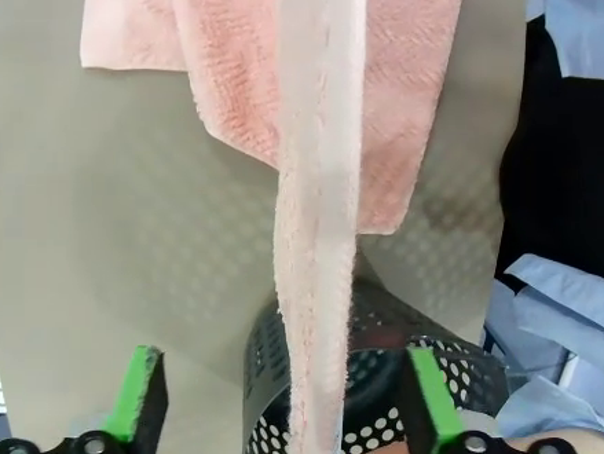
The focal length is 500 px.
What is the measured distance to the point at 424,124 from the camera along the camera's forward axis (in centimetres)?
51.5

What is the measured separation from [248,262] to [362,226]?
12.7cm

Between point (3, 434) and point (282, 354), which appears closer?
point (282, 354)

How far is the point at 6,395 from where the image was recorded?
0.498 metres

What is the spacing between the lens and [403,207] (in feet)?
1.755

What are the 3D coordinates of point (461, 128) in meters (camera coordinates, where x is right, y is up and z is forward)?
(0.177, 0.108, 0.527)

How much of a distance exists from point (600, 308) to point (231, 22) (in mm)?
440

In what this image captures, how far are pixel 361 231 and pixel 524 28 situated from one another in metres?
0.309

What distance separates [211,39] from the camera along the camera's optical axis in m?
0.423

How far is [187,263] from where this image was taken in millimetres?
503

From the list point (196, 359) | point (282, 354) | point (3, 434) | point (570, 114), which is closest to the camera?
point (282, 354)

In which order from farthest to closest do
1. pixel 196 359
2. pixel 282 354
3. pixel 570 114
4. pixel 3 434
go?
1. pixel 3 434
2. pixel 196 359
3. pixel 570 114
4. pixel 282 354

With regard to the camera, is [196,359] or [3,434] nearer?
[196,359]

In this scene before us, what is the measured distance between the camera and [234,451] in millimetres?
576

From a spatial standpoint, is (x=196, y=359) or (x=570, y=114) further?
(x=196, y=359)

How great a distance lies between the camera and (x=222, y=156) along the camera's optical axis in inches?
18.99

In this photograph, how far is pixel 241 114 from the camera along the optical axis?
1.489 ft

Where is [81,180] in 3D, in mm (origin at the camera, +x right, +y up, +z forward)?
(-217, 46, 459)

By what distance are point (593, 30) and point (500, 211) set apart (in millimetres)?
238

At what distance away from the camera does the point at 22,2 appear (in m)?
0.401

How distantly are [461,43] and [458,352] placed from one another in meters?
0.333

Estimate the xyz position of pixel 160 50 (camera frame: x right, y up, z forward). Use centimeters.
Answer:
(-13.4, 16.9, 44.3)

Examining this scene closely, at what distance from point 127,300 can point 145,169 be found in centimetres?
14.1
